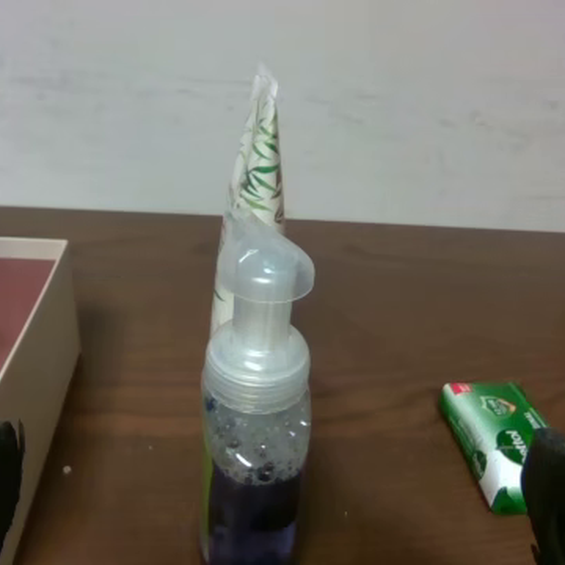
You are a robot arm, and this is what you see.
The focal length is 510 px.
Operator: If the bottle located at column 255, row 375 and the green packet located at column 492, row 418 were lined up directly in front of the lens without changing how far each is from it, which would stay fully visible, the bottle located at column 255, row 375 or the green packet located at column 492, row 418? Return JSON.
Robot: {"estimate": "the bottle"}
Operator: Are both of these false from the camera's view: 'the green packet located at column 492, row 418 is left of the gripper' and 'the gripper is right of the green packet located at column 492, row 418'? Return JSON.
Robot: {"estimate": "yes"}
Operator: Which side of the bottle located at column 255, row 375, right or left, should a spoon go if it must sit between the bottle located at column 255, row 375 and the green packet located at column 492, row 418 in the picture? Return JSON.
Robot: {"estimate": "right"}
